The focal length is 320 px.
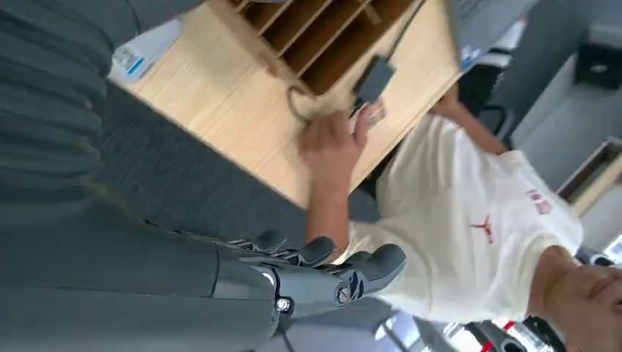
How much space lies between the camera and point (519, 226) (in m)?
0.67

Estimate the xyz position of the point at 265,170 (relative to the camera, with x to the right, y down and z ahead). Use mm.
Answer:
(-75, -12, 514)

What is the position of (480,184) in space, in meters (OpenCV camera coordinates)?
(0.382, 0.015, 0.717)

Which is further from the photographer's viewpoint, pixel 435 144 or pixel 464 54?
pixel 435 144

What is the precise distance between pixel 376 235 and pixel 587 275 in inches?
15.28

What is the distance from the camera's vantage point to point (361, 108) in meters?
0.53

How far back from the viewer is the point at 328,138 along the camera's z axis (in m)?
0.48

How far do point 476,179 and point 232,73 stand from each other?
1.943 feet

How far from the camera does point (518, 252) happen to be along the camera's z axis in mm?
646

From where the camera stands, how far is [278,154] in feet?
1.69

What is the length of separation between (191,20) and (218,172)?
1.10 meters

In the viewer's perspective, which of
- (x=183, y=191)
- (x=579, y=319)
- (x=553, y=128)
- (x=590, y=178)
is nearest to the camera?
(x=579, y=319)

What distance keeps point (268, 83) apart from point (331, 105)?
12.5cm

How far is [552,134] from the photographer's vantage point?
3013 mm

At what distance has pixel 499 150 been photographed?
2.892ft

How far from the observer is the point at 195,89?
0.39 metres

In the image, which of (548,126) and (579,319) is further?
(548,126)

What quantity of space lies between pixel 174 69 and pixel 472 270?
62.3 centimetres

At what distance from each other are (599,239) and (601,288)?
96.51 inches

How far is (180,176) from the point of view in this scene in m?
1.30

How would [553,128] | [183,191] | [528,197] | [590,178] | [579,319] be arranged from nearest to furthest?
[579,319], [528,197], [183,191], [590,178], [553,128]

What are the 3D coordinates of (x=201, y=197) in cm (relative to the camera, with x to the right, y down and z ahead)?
(-49.3, 8.8, 141.6)

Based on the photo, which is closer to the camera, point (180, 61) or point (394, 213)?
point (180, 61)
